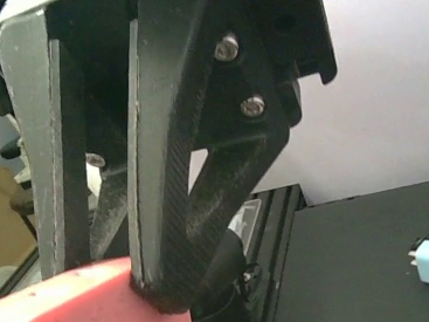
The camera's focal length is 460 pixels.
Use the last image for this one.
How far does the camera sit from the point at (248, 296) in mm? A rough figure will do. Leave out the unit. 537
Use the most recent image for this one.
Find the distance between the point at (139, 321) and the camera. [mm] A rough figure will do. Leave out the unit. 89
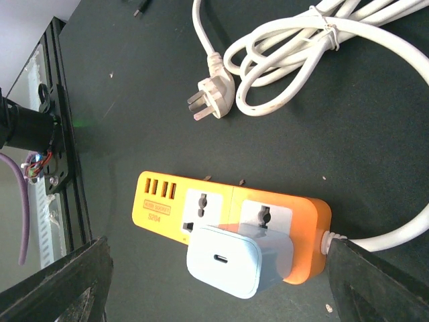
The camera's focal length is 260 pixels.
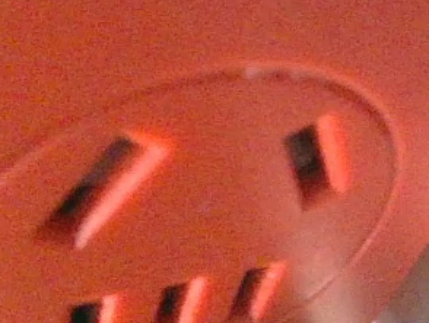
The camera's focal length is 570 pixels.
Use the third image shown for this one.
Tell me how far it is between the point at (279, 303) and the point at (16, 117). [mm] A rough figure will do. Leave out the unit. 32
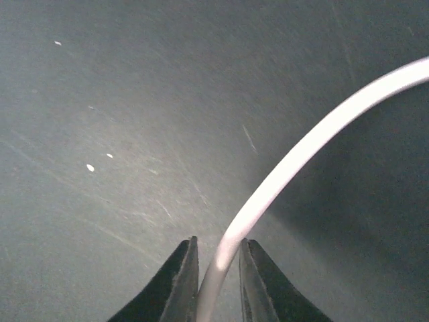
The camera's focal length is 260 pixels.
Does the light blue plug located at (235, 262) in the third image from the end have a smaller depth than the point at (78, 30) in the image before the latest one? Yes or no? No.
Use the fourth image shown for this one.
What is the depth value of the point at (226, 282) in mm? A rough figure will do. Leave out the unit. 135
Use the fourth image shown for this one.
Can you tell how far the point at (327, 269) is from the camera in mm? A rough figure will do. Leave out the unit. 117
